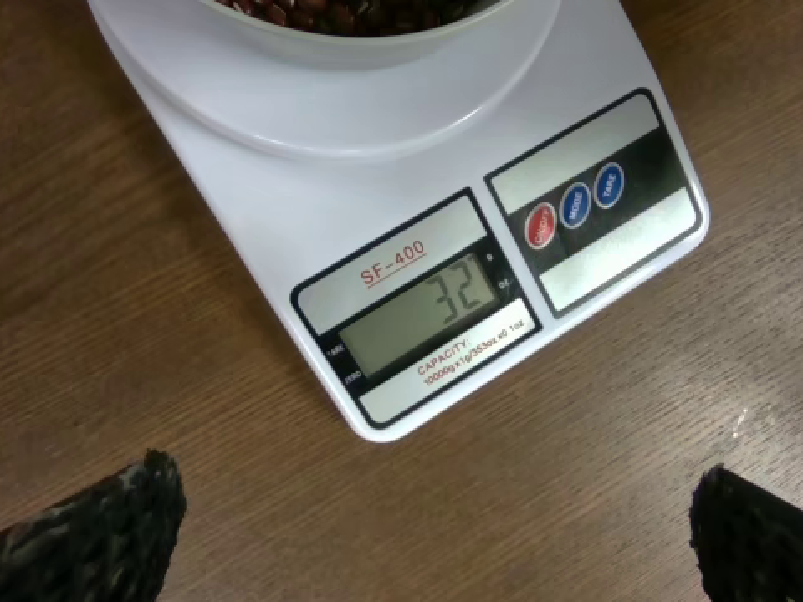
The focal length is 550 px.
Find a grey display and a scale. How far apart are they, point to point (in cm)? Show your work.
Grey display: pixel (449, 298), depth ≈ 18.1 cm
Scale: pixel (452, 193), depth ≈ 17.7 cm
Gap in the image plane ≈ 3.4 cm
Depth gap = 18.1 - 17.7 = 0.4 cm
Total distance = √(gap in the image plane² + depth gap²) = √(3.4² + 0.4²) = 3.4 cm
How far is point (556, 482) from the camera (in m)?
0.210
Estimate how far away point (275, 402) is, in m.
0.190
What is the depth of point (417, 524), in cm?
20.0
